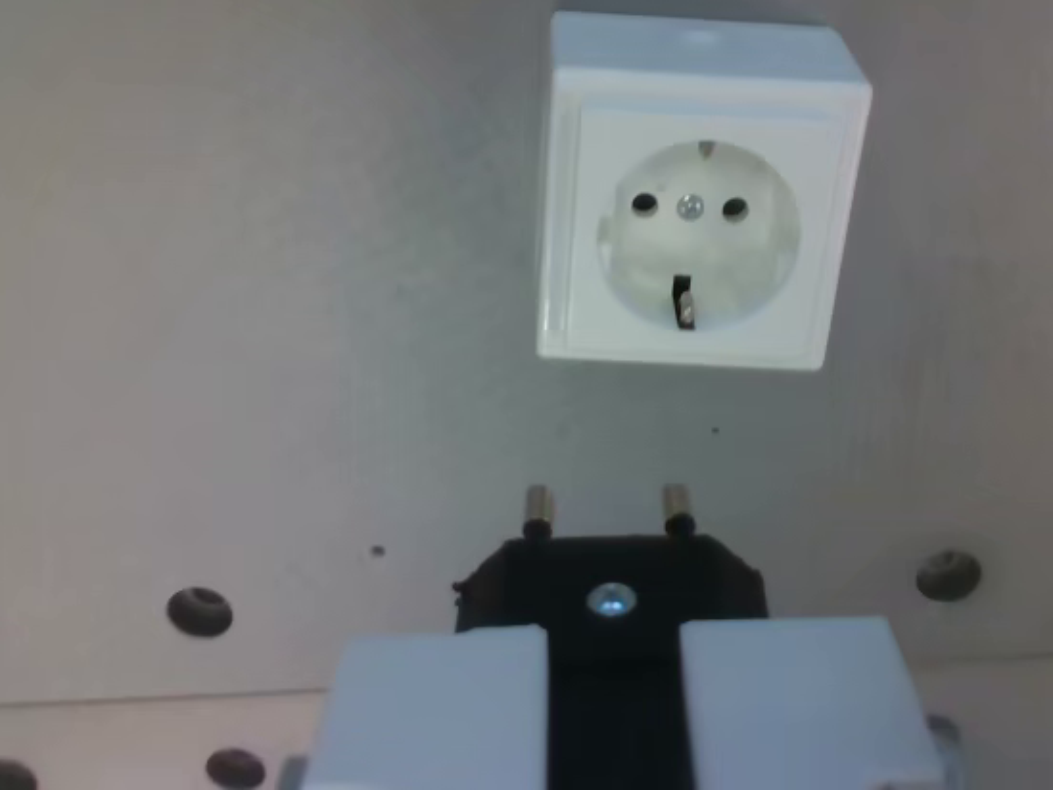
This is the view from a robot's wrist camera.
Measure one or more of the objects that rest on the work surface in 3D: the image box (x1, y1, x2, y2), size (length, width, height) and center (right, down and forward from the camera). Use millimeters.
1. white power socket: [537, 12, 871, 370]; [61, 59, 53]; [33, -45, 244] mm

